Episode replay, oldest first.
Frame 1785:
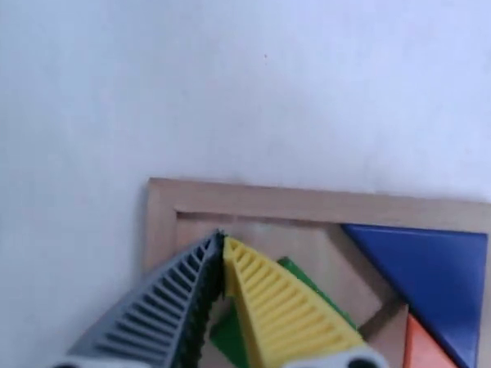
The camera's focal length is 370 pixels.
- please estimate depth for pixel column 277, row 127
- 12.6 cm
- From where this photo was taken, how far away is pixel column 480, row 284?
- 12.2 cm
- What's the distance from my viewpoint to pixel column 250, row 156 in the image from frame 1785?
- 12.5 cm
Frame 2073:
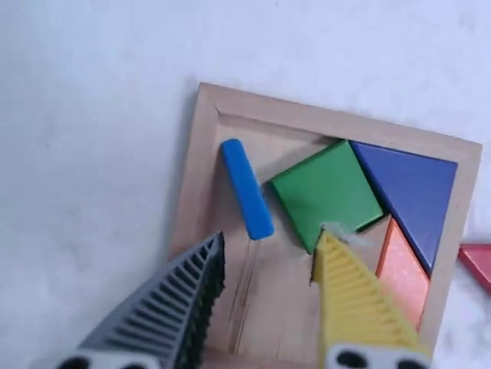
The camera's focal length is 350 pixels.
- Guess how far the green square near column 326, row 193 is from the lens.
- 13.9 cm
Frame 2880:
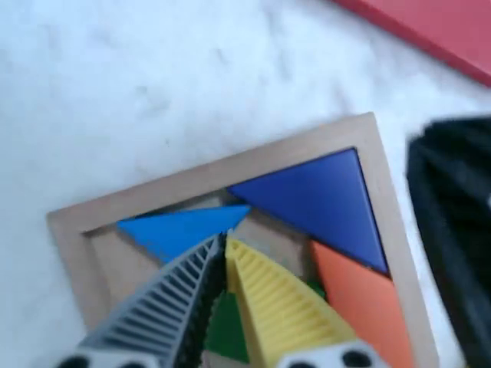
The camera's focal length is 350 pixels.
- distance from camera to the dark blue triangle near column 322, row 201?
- 12.4 cm
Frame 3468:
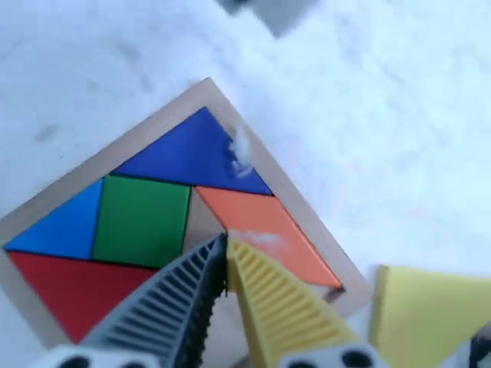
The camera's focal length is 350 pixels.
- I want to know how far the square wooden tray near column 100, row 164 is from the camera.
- 15.0 cm
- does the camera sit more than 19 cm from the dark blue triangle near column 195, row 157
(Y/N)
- N
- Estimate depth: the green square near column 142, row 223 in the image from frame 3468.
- 14.8 cm
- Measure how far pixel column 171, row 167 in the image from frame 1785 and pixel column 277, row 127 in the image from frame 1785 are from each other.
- 3.8 cm
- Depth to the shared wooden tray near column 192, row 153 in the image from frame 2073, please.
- 13.7 cm
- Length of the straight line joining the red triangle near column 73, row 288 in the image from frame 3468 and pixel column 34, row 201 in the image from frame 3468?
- 4.0 cm
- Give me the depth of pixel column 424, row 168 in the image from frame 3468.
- 16.6 cm
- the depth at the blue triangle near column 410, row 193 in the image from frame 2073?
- 14.1 cm
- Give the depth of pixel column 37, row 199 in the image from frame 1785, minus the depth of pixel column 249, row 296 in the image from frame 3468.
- 2.3 cm
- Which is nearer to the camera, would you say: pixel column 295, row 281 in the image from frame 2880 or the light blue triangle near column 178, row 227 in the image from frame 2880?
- pixel column 295, row 281 in the image from frame 2880
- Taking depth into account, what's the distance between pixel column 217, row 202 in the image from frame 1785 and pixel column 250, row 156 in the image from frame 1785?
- 2.0 cm
